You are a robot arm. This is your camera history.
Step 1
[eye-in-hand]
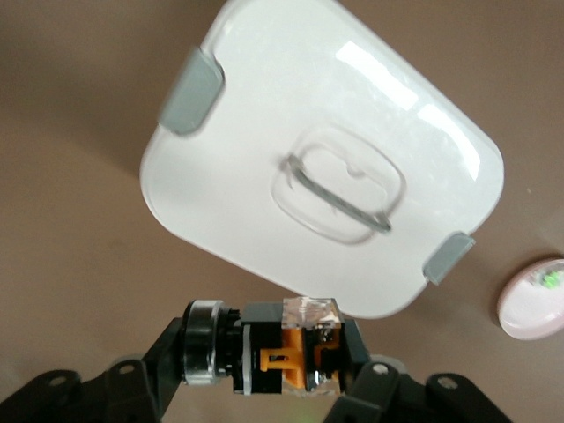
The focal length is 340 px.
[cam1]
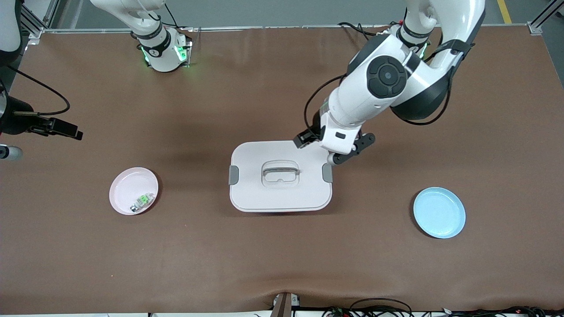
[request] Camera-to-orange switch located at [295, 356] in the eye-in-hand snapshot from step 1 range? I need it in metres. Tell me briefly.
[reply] Around 0.131m.
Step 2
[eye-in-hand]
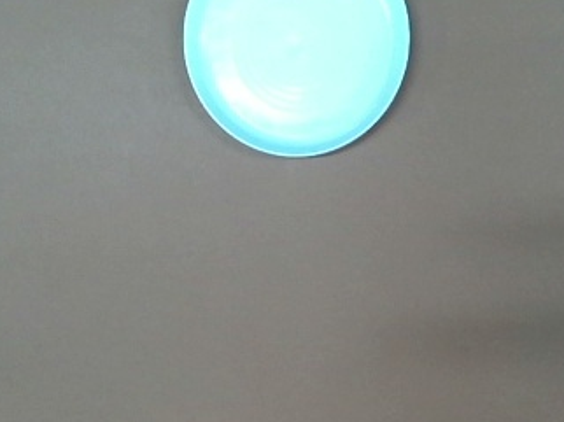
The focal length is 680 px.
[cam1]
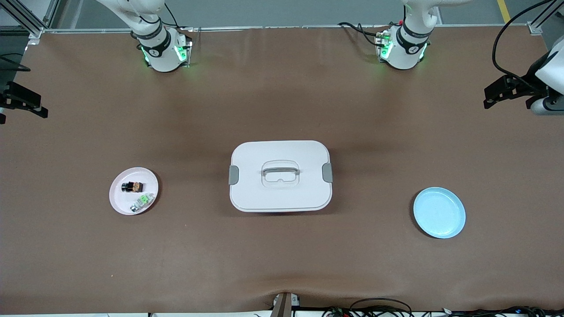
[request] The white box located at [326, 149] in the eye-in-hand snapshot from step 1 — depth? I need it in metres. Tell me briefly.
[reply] Roughly 0.300m.
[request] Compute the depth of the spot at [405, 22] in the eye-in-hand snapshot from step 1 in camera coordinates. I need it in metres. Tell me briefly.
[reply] 0.410m from the camera.
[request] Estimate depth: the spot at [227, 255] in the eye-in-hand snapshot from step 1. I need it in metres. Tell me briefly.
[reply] It's 0.331m away.
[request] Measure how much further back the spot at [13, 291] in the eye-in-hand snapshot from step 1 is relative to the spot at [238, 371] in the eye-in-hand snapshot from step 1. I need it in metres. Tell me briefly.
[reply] by 0.340m
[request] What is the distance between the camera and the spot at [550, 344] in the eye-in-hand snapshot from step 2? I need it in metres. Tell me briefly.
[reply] Around 0.581m.
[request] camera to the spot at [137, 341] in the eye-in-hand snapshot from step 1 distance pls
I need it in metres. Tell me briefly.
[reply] Around 0.542m.
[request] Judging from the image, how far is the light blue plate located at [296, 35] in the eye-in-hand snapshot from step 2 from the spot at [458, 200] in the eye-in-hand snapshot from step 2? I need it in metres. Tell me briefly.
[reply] About 0.193m.
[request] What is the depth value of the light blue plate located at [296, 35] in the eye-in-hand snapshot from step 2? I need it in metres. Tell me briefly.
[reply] 0.582m.
